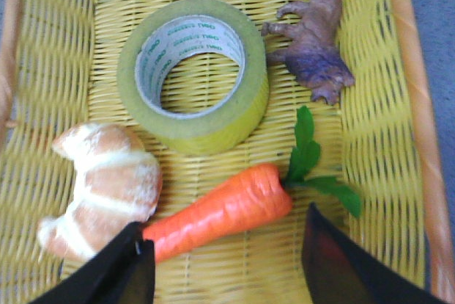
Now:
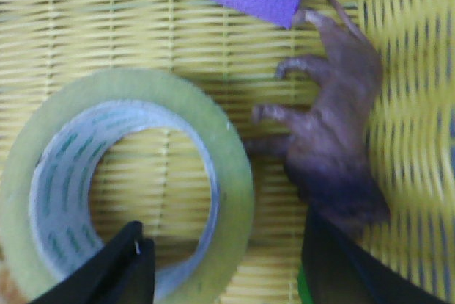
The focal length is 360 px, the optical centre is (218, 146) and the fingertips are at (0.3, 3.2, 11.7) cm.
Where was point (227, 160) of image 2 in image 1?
[249, 37]
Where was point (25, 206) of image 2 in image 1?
[133, 74]
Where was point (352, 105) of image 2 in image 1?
[323, 17]
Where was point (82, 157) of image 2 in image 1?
[158, 65]
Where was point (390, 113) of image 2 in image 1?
[349, 24]
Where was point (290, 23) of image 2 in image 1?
out of view
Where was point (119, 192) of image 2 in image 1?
[178, 95]
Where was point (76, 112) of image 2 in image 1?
[160, 24]
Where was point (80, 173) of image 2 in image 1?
[157, 76]
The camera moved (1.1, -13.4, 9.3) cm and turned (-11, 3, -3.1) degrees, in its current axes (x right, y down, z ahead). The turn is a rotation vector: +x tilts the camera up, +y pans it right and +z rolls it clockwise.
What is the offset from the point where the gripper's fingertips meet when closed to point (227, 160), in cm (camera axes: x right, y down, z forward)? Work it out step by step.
Match in image 1: (249, 37)
Lens distortion: small
With the camera's turn undone = (249, 37) rotated by (11, -3, 3.1) degrees = (240, -42)
Parallax in y = -42 - 160 = -202 px
Pixels from centre = -42 - 146 = -188 px
Depth = (focal length · move down - pixels from centre · move ahead) / parallax = (360 · (-13.4) - (-188) · 9.3) / (-202) = (-4824 - (-1748.4)) / (-202) = -3075.6 / (-202) = 15.2 cm
Right of the camera = (x - centre x) · depth / focal length = (227 - 218) · 15.2 / 360 = 0.4 cm
Down from the camera = (y - centre y) · depth / focal length = (160 - 146) · 15.2 / 360 = 0.6 cm
Offset = (right, down, depth) - fingertips = (0.4, 0.6, 15.2) - (0.3, 3.2, 11.7) = (0.1, -2.6, 3.5) cm
Between the fingers? no
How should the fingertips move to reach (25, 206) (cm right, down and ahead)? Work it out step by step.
Match in image 1: (133, 74)
Lens distortion: small
With the camera's turn undone = (133, 74) rotated by (11, -3, 3.1) degrees = (113, -9)
Parallax in y = -9 - 206 = -215 px
Pixels from centre = -9 - 146 = -155 px
Depth = (focal length · move down - pixels from centre · move ahead) / parallax = (360 · (-13.4) - (-155) · 9.3) / (-215) = (-4824 - (-1441.5)) / (-215) = -3382.5 / (-215) = 15.7 cm
Right of the camera = (x - centre x) · depth / focal length = (25 - 218) · 15.7 / 360 = -8.4 cm
Down from the camera = (y - centre y) · depth / focal length = (206 - 146) · 15.7 / 360 = 2.6 cm
Offset = (right, down, depth) - fingertips = (-8.4, 2.6, 15.7) - (0.3, 3.2, 11.7) = (-8.7, -0.6, 4.0) cm
Between the fingers? no
